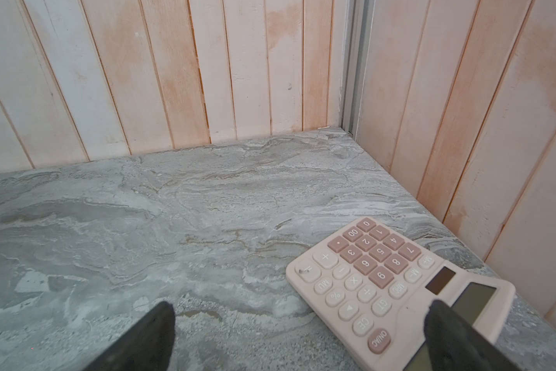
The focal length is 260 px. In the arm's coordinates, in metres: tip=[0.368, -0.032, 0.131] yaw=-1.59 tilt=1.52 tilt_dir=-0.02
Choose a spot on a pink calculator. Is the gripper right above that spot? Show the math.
Pink calculator: pixel (395, 292)
Going straight down, the gripper lands: below the image
Error right in the image ≈ 0.073 m
Error up in the image ≈ 0.085 m
Image right, in the arm's axes = (cos(yaw), sin(yaw)) = (cos(-1.59), sin(-1.59)) = (-0.019, -1.000)
Image up, in the arm's axes = (-sin(yaw), cos(yaw)) = (1.000, -0.019)
Move = error right × image right + error up × image up = 0.073 × (-0.019, -1.000) + 0.085 × (1.000, -0.019) = (0.084, -0.075) m
New position = tip + move = (0.368, -0.032) + (0.084, -0.075) = (0.452, -0.107) m
Distance to move = √(0.084² + (-0.075)²) = 0.113 m
Lined up (within 0.02 m)? 0.113 ≥ 0.02, so no
